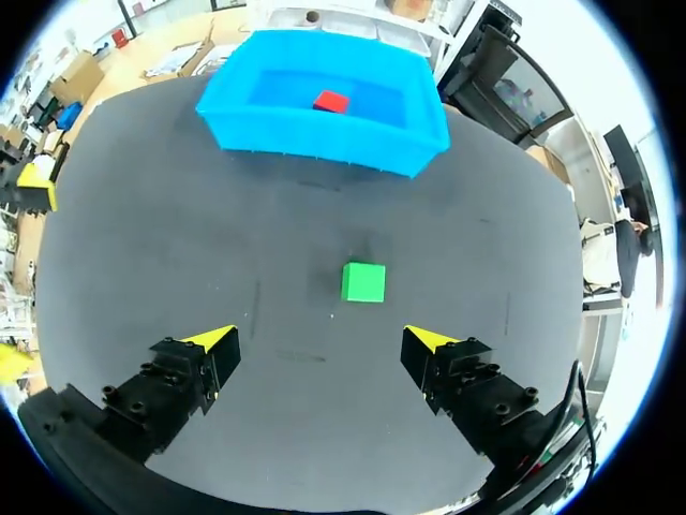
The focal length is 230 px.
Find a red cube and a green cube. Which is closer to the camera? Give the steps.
Red cube: at (330, 102), depth ≈ 19.5 cm
Green cube: at (364, 283), depth ≈ 16.9 cm
Comparison: 16.9 < 19.5
Closer to the camera: green cube
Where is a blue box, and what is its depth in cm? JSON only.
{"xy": [322, 138], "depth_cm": 18.3}
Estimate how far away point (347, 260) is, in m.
0.200
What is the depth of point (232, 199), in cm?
19.7
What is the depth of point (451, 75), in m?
0.841
